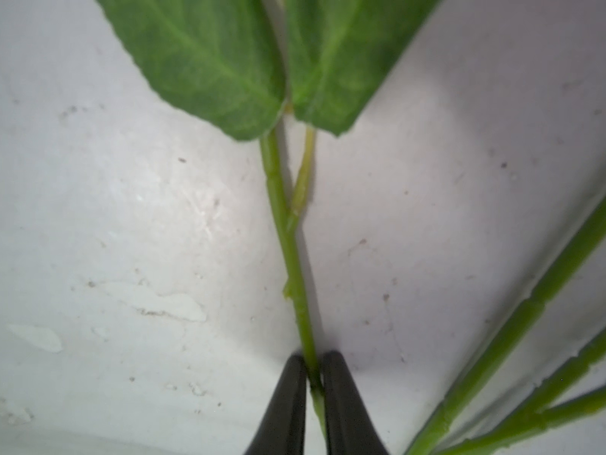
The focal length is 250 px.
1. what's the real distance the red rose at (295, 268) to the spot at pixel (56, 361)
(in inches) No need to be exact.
Somewhere around 4 in.
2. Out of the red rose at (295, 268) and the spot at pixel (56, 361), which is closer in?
The red rose at (295, 268), I think.
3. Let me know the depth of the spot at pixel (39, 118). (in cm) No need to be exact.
Looks like 6 cm.
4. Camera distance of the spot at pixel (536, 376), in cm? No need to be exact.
Estimated at 9 cm.
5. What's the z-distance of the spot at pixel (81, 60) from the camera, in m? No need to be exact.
About 0.06 m from the camera.
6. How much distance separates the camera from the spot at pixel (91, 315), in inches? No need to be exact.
About 3 in from the camera.
